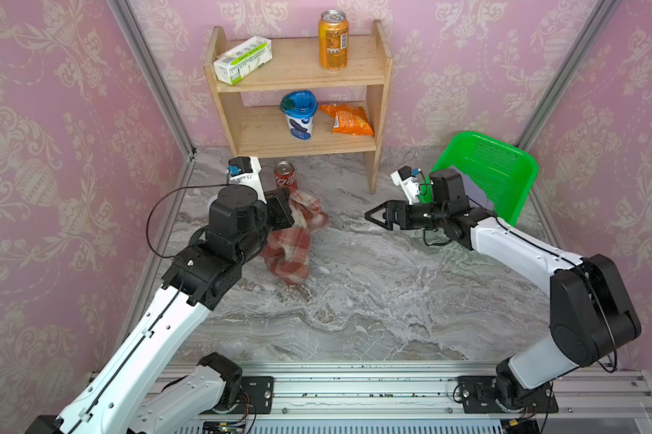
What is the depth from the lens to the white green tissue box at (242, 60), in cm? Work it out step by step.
Edges: (214, 77), (271, 43)
True size ≈ 15.3 cm
Size in the image = √((271 − 214)² + (77 − 43)²) = 66 px
Focal length ≈ 350 px
Depth = focal length × true size / size in the image = 350 × 15.3 / 66 = 81.1 cm
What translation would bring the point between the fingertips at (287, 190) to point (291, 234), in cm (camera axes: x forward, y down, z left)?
3.7, 9.4, -0.3
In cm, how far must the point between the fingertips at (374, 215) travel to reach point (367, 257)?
17.2
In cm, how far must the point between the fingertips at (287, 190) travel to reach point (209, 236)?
22.6
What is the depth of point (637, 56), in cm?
79.2
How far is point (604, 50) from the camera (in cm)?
88.8
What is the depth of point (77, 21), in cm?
74.0
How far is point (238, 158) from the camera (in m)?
0.589
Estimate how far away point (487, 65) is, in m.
1.009
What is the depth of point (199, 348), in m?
0.821
